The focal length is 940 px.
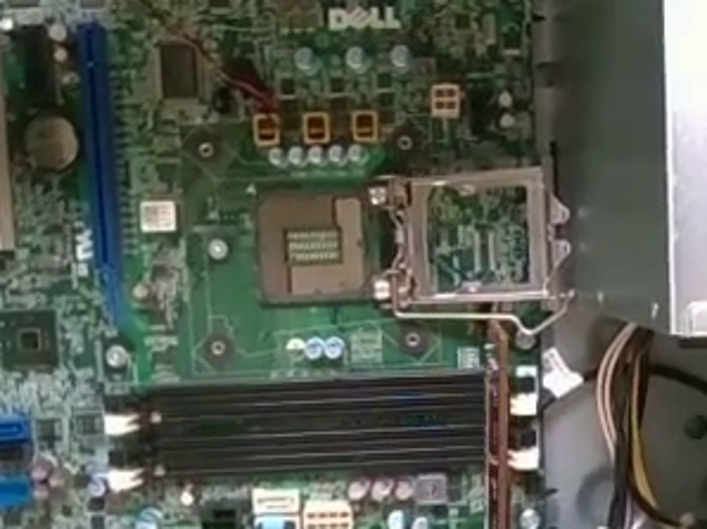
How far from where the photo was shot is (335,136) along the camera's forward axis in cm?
35.9

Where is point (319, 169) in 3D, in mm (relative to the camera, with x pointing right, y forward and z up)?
(-12, 360, 35)

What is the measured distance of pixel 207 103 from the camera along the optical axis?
1.186 feet

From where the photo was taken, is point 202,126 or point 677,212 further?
point 202,126

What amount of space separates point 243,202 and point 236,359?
0.196 ft

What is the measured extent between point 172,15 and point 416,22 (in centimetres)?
9.0

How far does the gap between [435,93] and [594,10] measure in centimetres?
7.7

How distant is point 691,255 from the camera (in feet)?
0.707

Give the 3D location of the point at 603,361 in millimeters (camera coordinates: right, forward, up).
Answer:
(96, 351, -37)

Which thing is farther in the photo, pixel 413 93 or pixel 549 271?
pixel 413 93

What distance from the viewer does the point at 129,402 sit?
350mm

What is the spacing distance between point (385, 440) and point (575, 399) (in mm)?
78

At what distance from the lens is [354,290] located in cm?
35.9

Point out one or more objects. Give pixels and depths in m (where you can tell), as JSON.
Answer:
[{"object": "motherboard", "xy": [264, 245], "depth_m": 0.360}, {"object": "ram", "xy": [497, 459]}]

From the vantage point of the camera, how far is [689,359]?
1.195 feet

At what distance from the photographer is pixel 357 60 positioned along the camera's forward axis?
352 mm

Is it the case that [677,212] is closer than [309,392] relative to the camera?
Yes

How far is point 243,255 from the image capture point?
36.2 cm
